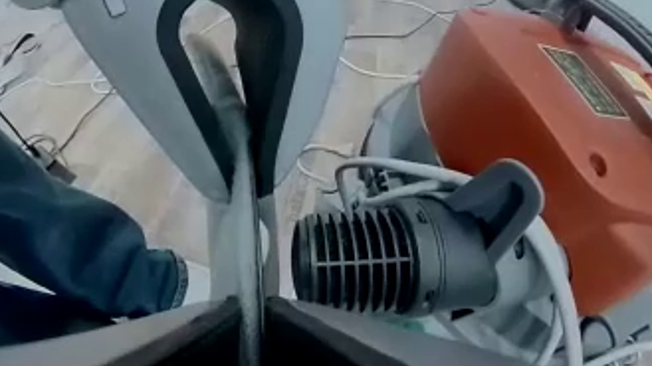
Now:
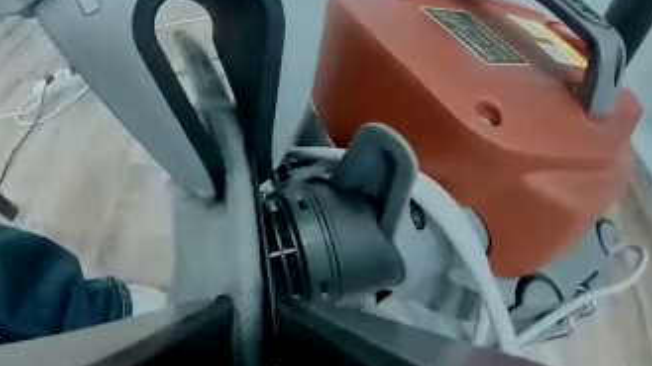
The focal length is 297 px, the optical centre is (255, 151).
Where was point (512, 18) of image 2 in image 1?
[614, 66]
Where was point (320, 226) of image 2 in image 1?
[435, 241]
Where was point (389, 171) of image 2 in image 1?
[513, 202]
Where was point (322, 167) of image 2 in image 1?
[433, 185]
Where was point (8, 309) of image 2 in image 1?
[72, 270]
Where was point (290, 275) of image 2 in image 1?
[400, 282]
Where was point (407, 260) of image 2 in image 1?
[501, 284]
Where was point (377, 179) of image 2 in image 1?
[496, 207]
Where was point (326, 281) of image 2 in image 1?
[431, 292]
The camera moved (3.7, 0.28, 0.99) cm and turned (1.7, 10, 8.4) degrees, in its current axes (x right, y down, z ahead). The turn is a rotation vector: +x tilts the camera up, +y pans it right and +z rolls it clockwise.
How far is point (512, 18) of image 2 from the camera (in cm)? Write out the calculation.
In image 1: (614, 66)
Lens distortion: too large to triangulate
Depth ≈ 16.4 cm
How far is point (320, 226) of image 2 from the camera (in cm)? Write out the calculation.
In image 1: (435, 241)
Lens distortion: too large to triangulate
Depth ≈ 11.9 cm
